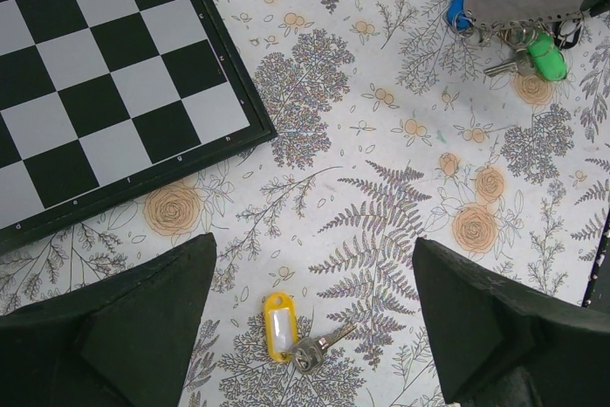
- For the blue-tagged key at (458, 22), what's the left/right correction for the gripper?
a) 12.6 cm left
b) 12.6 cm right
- b
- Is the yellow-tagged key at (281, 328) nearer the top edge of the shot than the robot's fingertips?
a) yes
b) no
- b
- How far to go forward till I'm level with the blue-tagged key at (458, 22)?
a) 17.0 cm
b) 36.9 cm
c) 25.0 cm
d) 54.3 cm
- c
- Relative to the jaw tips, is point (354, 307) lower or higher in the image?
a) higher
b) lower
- b
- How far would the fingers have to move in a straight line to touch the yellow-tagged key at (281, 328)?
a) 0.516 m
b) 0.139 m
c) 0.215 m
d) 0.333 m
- b
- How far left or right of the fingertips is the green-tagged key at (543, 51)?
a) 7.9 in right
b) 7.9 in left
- a
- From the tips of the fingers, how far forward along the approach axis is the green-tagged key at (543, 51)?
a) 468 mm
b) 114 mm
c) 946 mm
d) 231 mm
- d
